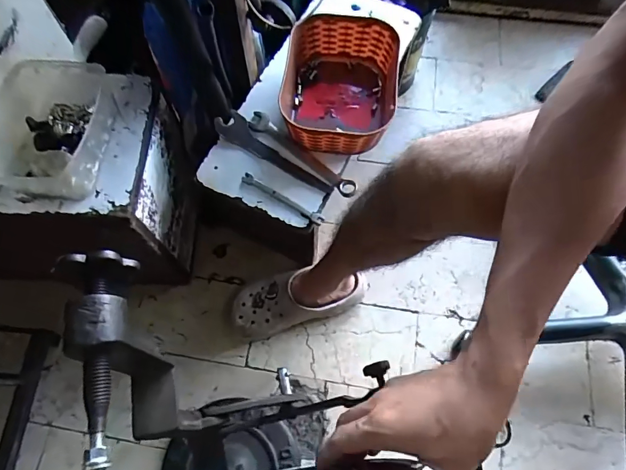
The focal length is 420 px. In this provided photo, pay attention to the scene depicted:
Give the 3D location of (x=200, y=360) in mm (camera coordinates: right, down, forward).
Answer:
(-206, 229, 745)

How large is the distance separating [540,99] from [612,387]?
0.611 metres

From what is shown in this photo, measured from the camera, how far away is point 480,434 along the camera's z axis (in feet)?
0.891

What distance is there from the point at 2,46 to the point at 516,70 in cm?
99.0

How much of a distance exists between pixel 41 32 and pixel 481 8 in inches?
37.82

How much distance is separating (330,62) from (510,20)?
61.4 cm

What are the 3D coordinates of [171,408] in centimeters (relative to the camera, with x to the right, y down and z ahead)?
(-13.6, 16.7, 39.1)

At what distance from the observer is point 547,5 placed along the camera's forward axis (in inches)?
40.31

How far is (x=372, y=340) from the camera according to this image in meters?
0.760

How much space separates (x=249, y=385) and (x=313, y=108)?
0.485 metres

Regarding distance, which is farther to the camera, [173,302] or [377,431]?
[173,302]

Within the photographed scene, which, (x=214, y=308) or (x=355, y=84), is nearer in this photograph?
(x=355, y=84)

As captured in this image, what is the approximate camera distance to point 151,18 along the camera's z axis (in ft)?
1.830

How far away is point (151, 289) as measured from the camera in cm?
78.6

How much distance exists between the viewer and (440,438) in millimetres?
277

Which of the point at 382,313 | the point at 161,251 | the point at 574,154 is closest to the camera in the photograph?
the point at 574,154

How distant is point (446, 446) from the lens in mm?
276

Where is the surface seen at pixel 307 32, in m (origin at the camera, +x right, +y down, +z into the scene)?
(-0.009, -0.314, 0.650)

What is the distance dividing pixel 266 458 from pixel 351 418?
0.407 metres

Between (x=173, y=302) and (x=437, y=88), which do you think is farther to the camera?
(x=437, y=88)

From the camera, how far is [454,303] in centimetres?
78.2

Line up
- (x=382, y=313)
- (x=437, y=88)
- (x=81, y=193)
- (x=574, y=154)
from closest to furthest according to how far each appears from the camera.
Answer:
(x=574, y=154) < (x=81, y=193) < (x=382, y=313) < (x=437, y=88)

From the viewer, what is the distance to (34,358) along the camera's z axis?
2.227ft
